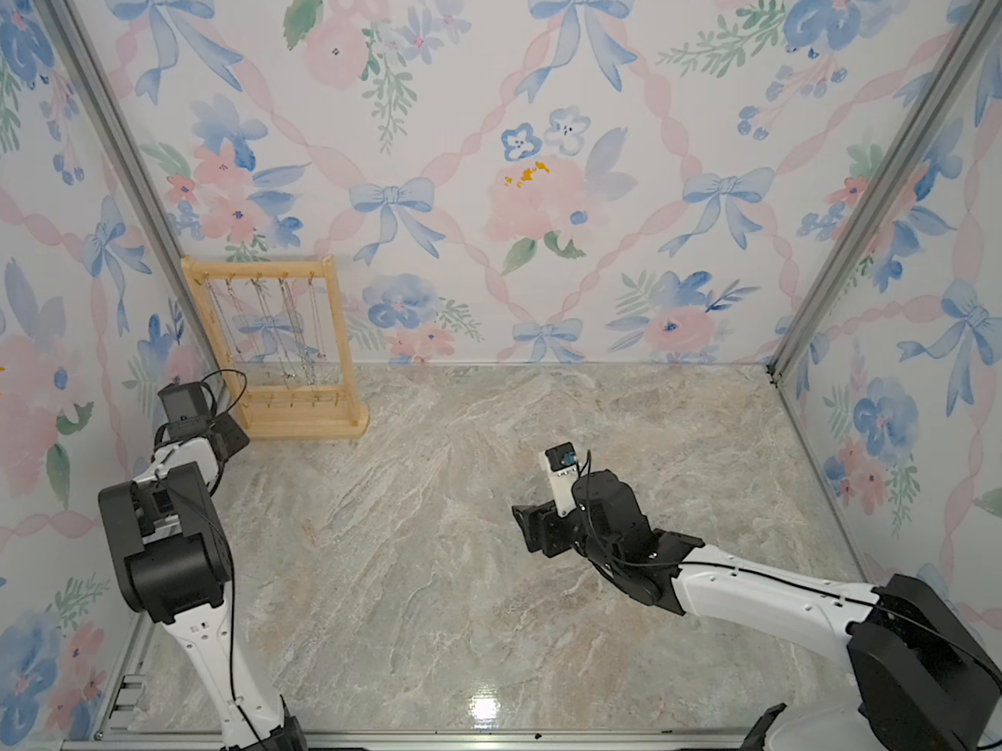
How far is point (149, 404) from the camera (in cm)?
100.2
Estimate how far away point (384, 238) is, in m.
1.040
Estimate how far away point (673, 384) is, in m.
1.210
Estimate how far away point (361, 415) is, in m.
1.135
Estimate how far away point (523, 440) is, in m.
1.117
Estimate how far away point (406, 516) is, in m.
1.010
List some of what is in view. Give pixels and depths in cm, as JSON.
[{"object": "wooden jewelry display stand", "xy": [326, 412], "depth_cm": 112.8}]
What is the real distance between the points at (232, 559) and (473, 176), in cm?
70.0
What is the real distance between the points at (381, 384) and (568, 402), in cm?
38.7
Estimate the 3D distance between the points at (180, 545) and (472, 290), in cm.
73.3
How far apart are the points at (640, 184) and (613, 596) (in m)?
0.675
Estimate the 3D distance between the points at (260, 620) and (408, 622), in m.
0.228
